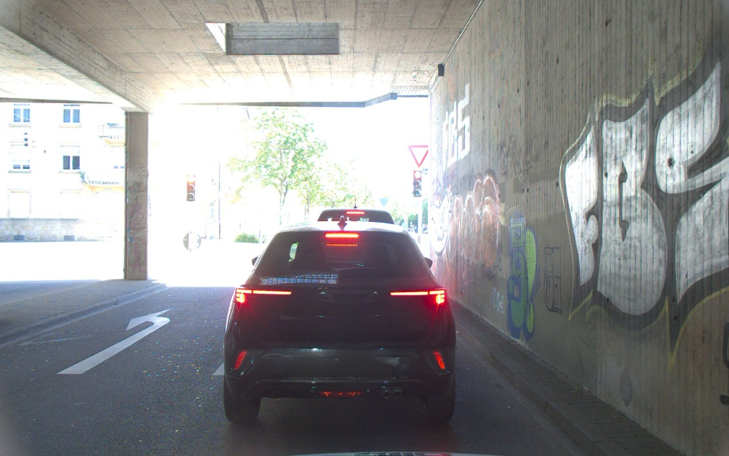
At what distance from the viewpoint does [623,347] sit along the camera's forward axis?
4942mm

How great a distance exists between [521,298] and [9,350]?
618cm

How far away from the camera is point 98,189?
1850 inches

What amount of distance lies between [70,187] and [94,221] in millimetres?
3081

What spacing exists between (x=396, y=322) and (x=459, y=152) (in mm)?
7864

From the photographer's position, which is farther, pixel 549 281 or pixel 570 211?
pixel 549 281

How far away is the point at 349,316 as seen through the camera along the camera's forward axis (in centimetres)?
434

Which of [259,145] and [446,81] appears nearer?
[446,81]

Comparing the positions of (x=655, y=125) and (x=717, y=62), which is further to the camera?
(x=655, y=125)

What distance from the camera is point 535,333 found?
7.16 m

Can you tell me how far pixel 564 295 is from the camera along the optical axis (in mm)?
6237

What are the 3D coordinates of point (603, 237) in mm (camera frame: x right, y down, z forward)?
(2022, 110, 5324)

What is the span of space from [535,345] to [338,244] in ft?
11.4

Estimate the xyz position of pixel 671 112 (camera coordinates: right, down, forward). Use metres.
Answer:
(2.07, -0.73, 4.22)

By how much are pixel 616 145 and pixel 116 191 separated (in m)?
47.2

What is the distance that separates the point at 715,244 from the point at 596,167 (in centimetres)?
196

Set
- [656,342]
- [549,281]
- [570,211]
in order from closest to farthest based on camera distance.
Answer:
[656,342] → [570,211] → [549,281]

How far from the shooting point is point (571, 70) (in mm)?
6043

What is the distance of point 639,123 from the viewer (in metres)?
4.70

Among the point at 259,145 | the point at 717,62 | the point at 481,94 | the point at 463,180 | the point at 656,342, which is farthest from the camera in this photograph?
the point at 259,145

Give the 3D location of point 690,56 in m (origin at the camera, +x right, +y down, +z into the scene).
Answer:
(2.09, -1.05, 4.01)

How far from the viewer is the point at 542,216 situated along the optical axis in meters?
6.96

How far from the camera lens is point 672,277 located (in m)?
4.21
